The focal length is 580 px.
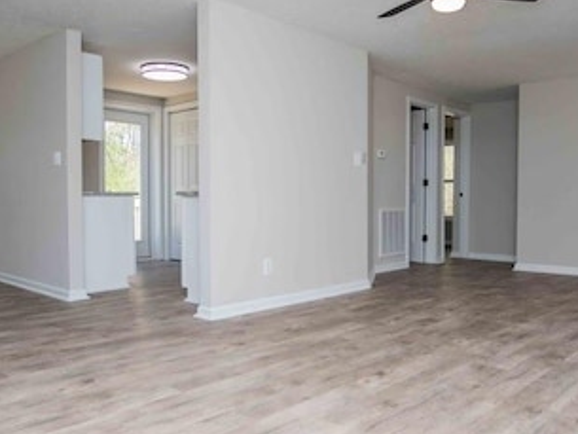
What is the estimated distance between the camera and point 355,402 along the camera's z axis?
8.21 feet

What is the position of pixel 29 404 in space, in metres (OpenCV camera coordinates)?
(-1.13, 0.82, 2.47)

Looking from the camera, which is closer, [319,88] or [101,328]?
[101,328]

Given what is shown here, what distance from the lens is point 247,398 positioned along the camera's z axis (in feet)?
8.37

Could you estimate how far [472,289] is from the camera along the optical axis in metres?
5.64

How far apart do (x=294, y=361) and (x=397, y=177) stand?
14.2ft

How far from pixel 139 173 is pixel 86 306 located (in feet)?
11.0

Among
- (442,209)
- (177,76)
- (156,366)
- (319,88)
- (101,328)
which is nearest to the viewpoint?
(156,366)

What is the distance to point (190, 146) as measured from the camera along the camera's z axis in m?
7.69

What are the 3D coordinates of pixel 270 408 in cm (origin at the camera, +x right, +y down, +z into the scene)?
(-8, 82, 244)

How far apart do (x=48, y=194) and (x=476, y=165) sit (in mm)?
5842

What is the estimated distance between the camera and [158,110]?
7.89 meters

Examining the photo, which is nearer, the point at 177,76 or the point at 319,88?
the point at 319,88

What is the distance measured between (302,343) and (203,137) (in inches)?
66.8

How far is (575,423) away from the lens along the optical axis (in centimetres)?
228

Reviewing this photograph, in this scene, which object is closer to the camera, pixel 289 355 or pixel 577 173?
pixel 289 355

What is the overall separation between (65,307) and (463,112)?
6.05 m

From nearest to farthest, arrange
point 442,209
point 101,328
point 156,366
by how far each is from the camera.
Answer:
point 156,366
point 101,328
point 442,209

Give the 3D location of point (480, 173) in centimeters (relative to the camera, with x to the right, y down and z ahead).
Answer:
(275, -62, 832)

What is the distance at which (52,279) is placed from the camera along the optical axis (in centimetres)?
522

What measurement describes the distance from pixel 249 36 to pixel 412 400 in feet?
9.87

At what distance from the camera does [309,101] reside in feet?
16.4

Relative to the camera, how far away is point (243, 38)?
4.38m
